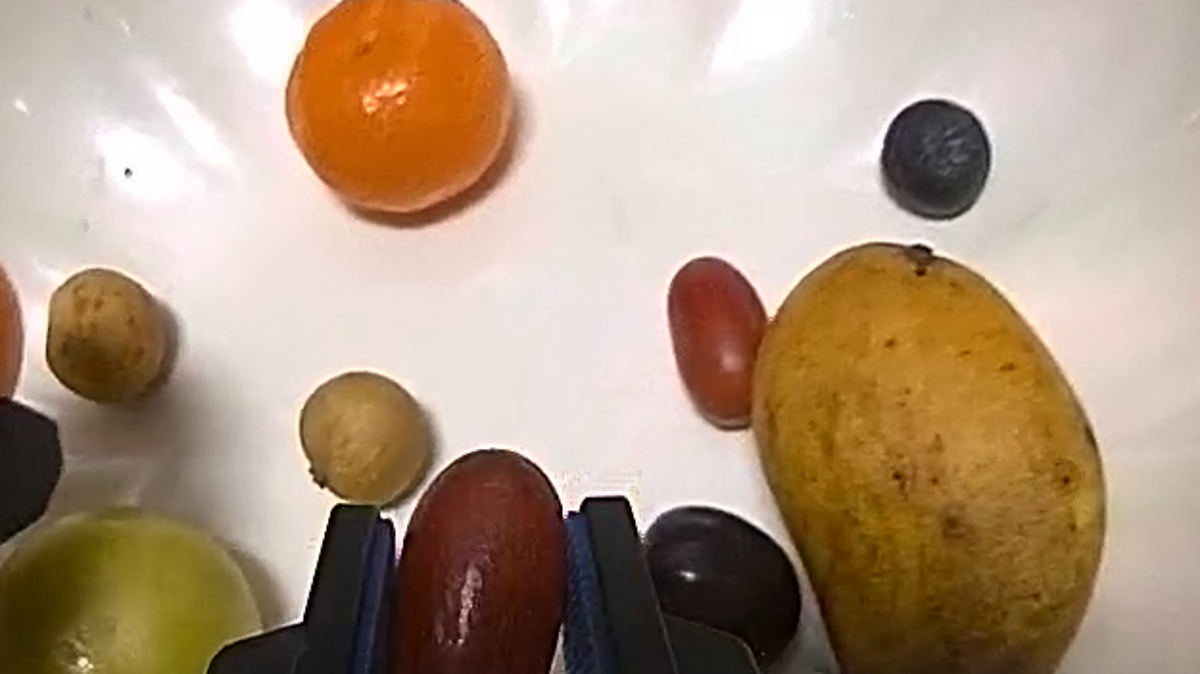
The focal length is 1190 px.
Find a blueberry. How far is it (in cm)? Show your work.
Pixel: (934, 158)
Endpoints: (936, 98), (936, 221)
Apparent size = 221 - 98 = 123 px
True size ~ 2.2 cm
Depth = focal length * true size / apparent size = 1190 * 2.2 / 123 = 21.3 cm
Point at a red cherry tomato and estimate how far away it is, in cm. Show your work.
Pixel: (719, 337)
Endpoints: (718, 258), (718, 427)
Apparent size = 427 - 258 = 169 px
True size ~ 2.9 cm
Depth = focal length * true size / apparent size = 1190 * 2.9 / 169 = 20.4 cm
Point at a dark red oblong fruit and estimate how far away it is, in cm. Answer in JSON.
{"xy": [479, 605], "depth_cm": 11.1}
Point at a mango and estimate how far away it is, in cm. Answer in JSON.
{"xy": [930, 490], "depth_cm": 15.1}
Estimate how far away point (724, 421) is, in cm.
19.6
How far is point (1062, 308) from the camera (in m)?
0.184
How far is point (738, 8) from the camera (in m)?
0.237
